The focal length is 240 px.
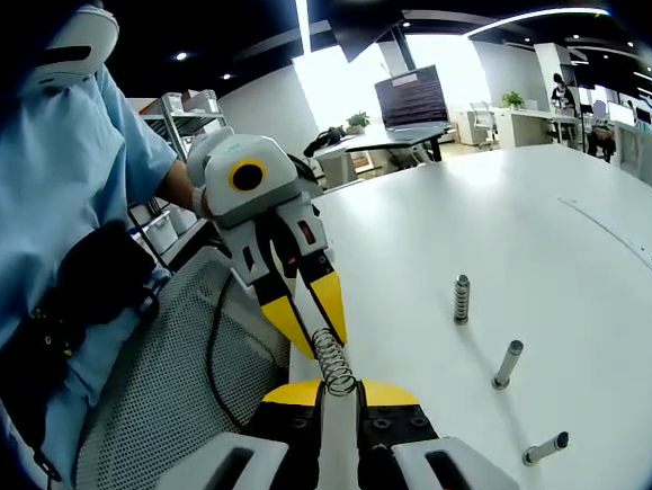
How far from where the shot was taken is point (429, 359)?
0.195 meters

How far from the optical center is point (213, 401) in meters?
0.182

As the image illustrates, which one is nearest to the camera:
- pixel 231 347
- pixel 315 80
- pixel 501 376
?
pixel 501 376

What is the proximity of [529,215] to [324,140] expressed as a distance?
2.955 meters

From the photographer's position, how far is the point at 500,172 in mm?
506

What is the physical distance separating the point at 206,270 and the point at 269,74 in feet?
14.966

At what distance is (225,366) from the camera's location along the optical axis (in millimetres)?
224

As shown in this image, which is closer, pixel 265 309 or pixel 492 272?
pixel 265 309

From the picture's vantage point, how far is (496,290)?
0.750ft

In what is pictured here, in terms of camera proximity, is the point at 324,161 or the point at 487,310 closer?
the point at 487,310

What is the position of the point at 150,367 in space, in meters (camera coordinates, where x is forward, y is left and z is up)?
(0.159, 0.170, -0.111)

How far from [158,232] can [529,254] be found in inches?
75.21

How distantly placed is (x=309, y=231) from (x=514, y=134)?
12.290ft

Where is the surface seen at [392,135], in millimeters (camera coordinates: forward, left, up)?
(860, -259, 442)

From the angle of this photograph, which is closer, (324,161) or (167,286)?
(167,286)

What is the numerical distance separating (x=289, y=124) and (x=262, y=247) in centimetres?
433.2

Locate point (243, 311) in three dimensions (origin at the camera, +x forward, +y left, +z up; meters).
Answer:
(0.304, 0.113, -0.089)

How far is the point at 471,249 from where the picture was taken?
0.306 metres

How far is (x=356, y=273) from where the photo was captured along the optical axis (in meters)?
0.358

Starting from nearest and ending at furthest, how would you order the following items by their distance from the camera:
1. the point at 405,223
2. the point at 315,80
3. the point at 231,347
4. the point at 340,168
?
the point at 231,347, the point at 405,223, the point at 340,168, the point at 315,80

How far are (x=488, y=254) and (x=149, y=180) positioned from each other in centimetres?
49.4

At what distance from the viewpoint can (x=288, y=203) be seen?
0.670 feet

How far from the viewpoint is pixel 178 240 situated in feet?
5.309
